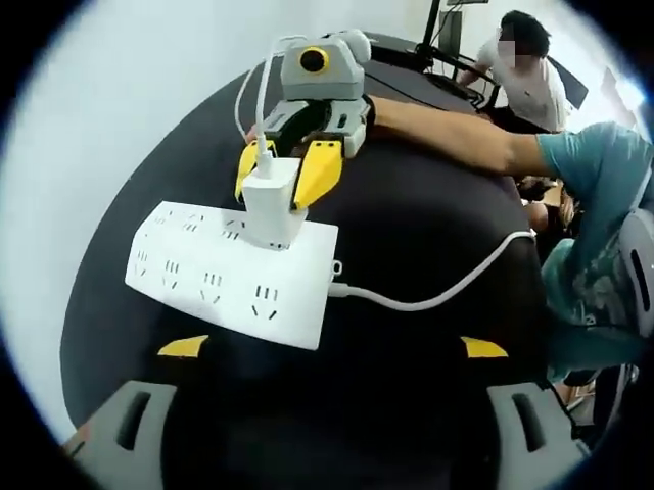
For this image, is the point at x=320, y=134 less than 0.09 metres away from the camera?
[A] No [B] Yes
[A]
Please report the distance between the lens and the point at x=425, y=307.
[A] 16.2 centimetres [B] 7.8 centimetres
[A]
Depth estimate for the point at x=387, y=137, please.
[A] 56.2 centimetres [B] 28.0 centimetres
[B]
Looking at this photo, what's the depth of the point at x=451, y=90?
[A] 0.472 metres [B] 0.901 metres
[A]
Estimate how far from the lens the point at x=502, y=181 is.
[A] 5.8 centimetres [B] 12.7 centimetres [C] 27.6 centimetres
[C]
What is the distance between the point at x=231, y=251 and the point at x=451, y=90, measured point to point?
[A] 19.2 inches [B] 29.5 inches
[B]
